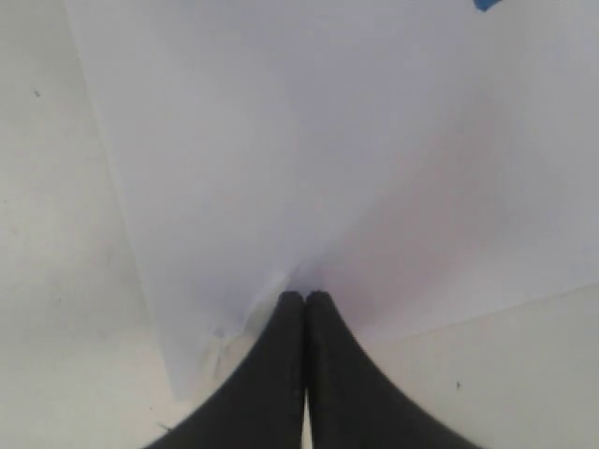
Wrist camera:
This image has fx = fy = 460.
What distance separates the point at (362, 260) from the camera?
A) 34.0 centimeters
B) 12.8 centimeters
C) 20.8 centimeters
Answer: B
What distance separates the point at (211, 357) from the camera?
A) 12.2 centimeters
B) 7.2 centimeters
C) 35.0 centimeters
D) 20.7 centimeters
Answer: A
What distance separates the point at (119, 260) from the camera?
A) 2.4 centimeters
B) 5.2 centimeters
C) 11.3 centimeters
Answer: C
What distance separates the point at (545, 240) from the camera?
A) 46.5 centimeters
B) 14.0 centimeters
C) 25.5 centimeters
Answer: B
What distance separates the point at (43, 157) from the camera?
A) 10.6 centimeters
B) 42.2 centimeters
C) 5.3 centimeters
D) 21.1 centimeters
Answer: A
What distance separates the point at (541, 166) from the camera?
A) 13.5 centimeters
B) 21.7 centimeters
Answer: A
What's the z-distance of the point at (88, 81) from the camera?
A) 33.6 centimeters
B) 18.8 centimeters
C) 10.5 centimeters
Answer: C
